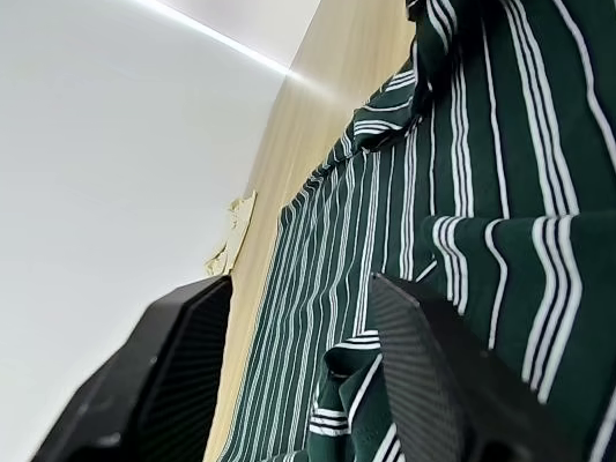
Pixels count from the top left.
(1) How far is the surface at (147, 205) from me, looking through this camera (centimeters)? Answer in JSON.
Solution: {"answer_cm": 74.0}
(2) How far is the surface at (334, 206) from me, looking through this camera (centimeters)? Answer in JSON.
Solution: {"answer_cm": 33.4}
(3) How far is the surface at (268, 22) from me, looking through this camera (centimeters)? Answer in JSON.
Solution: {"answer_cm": 89.9}
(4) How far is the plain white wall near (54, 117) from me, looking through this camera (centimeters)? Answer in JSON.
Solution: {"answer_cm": 70.7}
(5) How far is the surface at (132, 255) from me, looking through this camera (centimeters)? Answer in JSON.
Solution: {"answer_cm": 69.6}
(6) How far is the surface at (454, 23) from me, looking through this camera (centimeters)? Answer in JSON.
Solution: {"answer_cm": 19.0}
